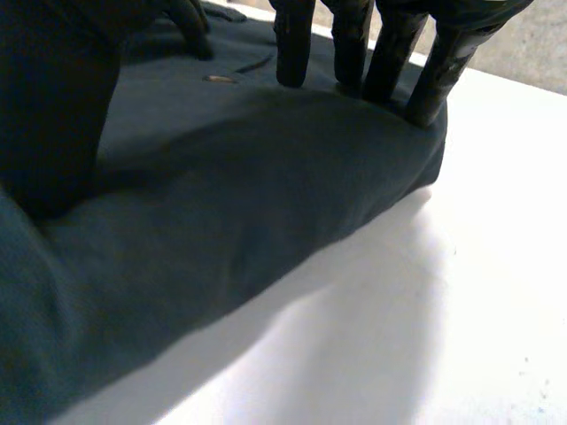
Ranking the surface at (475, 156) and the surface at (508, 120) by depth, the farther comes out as the surface at (508, 120).
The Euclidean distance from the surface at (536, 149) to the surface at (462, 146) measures three inches.
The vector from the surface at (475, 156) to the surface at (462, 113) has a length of four inches.
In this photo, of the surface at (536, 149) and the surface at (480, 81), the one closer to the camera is the surface at (536, 149).
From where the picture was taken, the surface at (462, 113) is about fourteen inches away.
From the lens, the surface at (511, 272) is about seven inches away.
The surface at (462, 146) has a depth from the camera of eleven inches.
